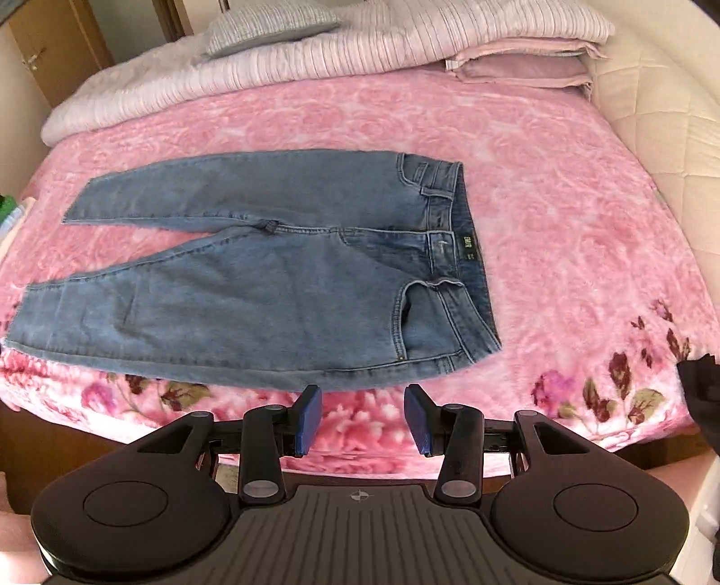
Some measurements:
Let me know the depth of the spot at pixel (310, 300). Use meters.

0.422 m.

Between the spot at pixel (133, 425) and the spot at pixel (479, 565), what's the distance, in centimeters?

49.7 cm.

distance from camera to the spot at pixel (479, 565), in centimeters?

3.9 cm.

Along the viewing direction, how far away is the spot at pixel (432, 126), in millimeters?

607 mm.

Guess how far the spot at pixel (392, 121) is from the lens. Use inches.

24.4 in.

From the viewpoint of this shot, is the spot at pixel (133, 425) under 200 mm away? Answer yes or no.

No.

